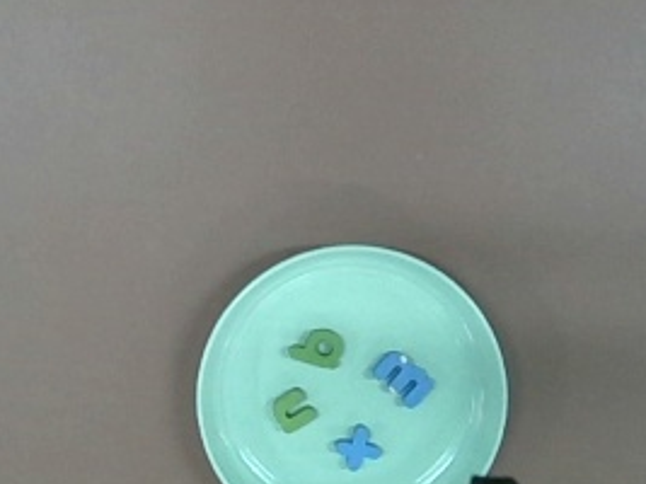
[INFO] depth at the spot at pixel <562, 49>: 63.4 cm
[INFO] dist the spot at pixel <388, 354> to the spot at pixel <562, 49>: 23.5 cm
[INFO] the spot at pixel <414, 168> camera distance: 63.3 cm
